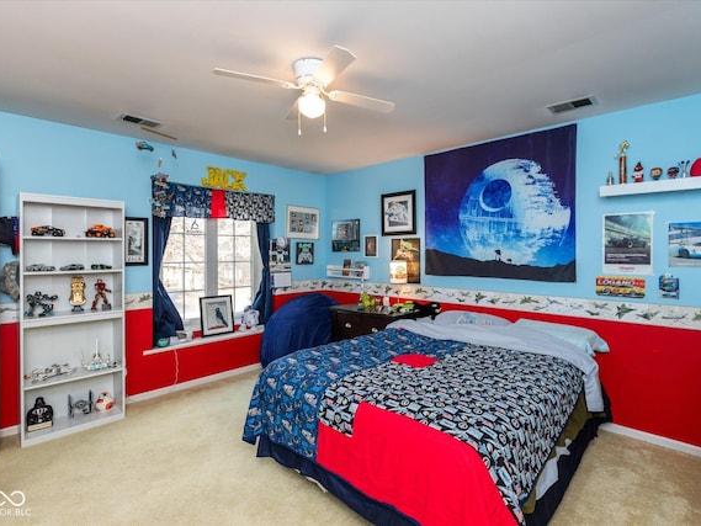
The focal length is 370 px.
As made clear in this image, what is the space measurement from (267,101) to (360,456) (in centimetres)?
246

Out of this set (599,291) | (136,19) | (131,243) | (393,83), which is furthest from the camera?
(131,243)

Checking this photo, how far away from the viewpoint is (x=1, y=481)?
2.50 meters

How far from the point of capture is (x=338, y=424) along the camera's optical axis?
2028 mm

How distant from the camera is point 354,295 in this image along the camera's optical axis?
5.07 metres

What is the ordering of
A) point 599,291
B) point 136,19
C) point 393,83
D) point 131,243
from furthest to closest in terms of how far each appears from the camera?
point 131,243 > point 599,291 > point 393,83 > point 136,19

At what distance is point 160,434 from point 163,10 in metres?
2.96

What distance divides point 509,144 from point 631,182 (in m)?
1.09

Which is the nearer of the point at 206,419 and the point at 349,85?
the point at 349,85

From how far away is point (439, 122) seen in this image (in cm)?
319

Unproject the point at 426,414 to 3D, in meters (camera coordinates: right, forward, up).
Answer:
(0.37, 1.77, -0.73)

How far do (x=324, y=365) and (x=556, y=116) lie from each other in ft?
8.93

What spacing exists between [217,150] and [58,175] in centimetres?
143

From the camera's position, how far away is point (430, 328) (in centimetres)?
333

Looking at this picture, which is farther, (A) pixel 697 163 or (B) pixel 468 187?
(B) pixel 468 187

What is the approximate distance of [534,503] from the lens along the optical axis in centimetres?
168

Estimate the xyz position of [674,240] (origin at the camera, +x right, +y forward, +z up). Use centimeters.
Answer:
(243, 267, 17)

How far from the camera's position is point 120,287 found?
11.7 ft

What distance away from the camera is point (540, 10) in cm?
169

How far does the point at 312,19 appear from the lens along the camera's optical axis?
70.8 inches

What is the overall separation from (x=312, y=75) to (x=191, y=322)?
3279mm

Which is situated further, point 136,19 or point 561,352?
point 561,352

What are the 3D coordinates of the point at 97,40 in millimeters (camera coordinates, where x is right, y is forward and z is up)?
(-1336, 2034, 1184)
